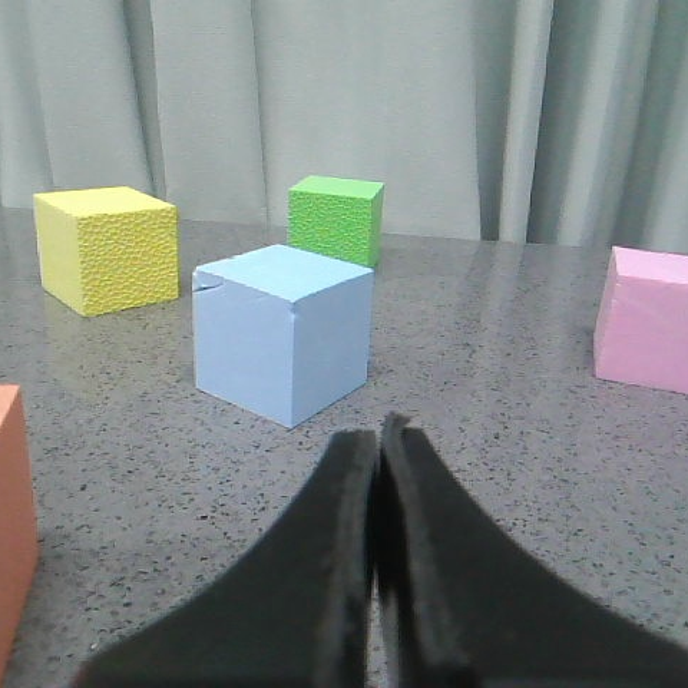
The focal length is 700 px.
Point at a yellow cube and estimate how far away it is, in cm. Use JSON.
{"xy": [106, 240], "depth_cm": 40.0}
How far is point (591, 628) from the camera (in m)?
0.063
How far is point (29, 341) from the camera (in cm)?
37.1
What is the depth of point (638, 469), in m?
0.298
